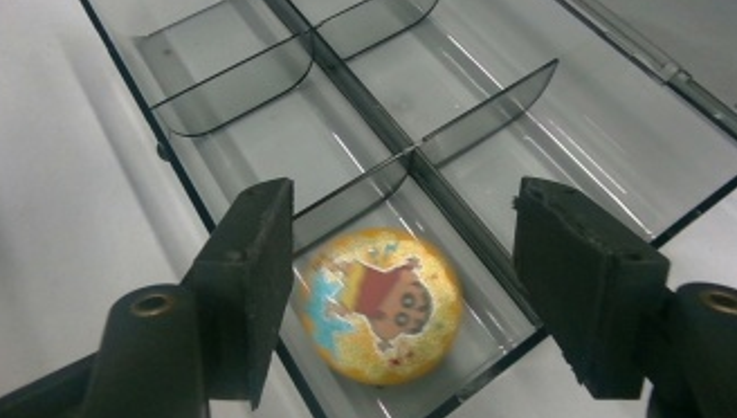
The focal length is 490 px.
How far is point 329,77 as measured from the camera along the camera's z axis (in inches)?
6.99

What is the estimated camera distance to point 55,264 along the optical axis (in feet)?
0.508

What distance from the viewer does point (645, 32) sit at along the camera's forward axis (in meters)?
0.184

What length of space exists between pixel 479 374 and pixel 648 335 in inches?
2.84

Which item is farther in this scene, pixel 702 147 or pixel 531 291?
pixel 702 147

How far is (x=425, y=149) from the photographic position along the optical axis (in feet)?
0.477

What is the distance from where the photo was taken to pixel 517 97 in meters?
0.155

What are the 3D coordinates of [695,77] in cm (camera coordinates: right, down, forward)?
(11.7, -4.7, 17.4)

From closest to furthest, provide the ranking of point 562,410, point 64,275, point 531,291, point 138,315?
point 138,315, point 531,291, point 562,410, point 64,275

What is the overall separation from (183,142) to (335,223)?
6.5 cm

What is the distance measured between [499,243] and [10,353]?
0.490ft

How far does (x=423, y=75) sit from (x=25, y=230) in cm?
14.8

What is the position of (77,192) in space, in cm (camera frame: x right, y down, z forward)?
(-10.0, -0.6, 16.5)

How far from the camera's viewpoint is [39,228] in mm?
160

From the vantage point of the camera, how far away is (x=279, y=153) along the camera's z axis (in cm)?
16.8

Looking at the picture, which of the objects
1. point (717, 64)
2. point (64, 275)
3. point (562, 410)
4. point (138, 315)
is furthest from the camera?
point (717, 64)

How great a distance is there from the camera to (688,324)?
62 mm

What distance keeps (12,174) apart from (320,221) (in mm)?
117

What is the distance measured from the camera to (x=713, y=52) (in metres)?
0.179

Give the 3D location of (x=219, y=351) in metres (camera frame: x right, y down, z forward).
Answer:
(-0.021, 0.020, 0.069)

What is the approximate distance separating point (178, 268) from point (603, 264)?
0.125 m

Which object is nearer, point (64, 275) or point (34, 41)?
point (64, 275)

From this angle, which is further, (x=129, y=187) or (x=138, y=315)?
(x=129, y=187)
